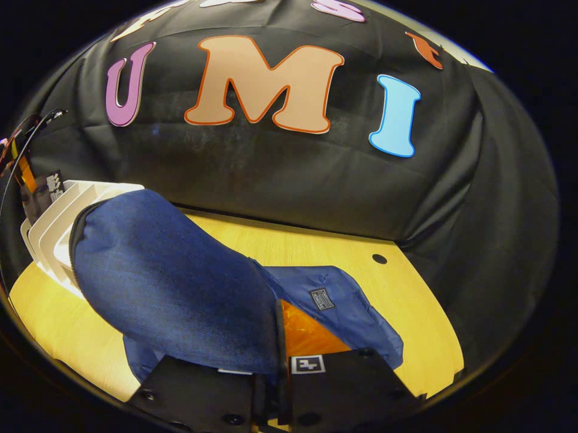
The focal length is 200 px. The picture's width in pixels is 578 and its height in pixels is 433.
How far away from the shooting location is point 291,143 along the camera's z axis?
1.518 feet

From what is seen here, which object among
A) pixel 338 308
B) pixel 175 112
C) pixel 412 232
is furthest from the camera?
pixel 412 232

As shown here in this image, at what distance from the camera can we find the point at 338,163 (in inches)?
19.92

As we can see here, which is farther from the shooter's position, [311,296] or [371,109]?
[371,109]

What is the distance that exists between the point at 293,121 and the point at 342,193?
27.2 centimetres

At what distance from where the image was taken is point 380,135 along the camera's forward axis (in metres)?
0.46

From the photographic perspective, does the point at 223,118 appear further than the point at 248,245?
No

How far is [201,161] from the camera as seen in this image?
1.527 ft

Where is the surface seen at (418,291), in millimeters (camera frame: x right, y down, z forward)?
(393, 249, 445)

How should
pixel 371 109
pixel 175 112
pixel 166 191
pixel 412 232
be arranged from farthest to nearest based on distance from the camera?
pixel 412 232
pixel 166 191
pixel 371 109
pixel 175 112

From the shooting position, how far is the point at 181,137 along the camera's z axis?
1.361 ft

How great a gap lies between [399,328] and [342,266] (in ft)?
0.82

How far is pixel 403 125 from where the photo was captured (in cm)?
44.5

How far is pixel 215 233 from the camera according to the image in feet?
1.68

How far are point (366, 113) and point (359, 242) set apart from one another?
473mm

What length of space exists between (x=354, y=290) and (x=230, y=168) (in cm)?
44.1

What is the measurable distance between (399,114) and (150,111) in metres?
0.70

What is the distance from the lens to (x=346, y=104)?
40.9 centimetres

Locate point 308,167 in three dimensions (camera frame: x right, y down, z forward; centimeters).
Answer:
(5.4, -15.0, 50.6)

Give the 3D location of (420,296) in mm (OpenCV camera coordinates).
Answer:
(394, 258, 428)

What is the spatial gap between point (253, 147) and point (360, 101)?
32.2cm

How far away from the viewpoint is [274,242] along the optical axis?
0.54 m
